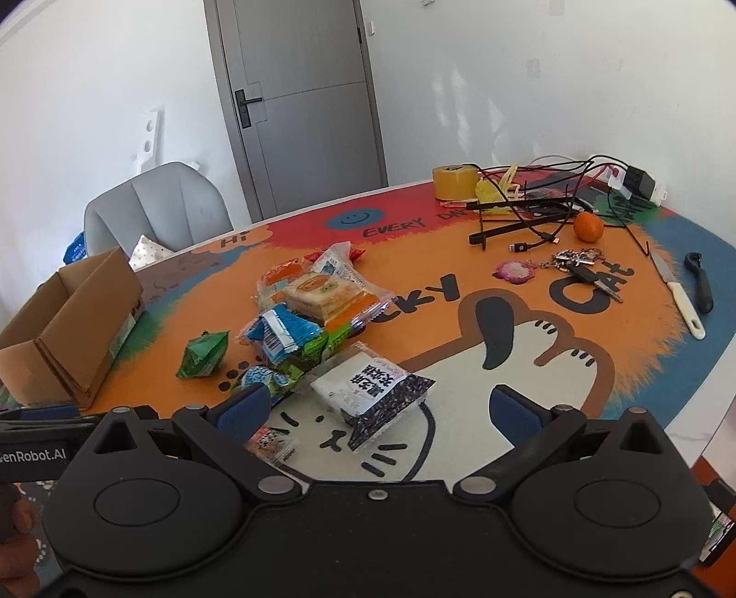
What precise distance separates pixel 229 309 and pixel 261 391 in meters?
0.286

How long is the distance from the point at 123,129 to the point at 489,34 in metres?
1.884

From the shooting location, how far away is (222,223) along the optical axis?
3.128 feet

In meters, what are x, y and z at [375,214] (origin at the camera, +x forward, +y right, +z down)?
(0.547, -0.005, -0.144)

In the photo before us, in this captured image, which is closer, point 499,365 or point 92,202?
point 499,365

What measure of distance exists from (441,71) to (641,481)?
1378 mm

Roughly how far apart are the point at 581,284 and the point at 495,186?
9.17 inches

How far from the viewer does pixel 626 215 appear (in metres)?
0.449

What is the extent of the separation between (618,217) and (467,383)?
0.421 meters

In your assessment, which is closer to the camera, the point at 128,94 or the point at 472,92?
the point at 472,92

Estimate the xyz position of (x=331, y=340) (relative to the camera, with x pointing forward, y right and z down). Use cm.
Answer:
(25.1, -3.4, 2.7)

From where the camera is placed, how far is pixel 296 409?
0.796ft

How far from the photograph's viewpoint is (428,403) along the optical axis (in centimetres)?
23.2

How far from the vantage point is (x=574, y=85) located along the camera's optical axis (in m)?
0.579

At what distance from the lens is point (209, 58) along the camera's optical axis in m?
1.354

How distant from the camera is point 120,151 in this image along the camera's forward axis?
4.631 feet

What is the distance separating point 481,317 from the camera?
300 mm

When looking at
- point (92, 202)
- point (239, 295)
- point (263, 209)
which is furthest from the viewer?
point (263, 209)

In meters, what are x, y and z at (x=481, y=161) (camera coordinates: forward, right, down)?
(1.076, 0.356, -0.488)

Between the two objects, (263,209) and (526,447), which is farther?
(263,209)

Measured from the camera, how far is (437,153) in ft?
4.445

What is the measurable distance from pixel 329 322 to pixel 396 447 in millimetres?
100

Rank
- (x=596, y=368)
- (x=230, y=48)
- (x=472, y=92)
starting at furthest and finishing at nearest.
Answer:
(x=230, y=48)
(x=472, y=92)
(x=596, y=368)
